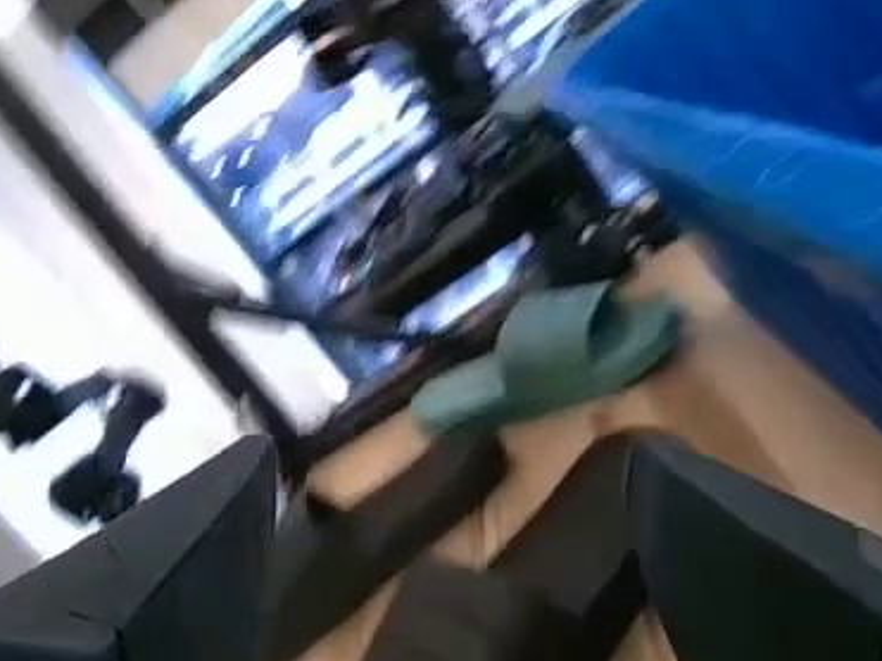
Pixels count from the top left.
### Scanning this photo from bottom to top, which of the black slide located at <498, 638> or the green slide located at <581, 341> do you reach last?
the green slide

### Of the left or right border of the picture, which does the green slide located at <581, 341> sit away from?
left

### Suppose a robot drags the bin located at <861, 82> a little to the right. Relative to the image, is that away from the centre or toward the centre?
away from the centre

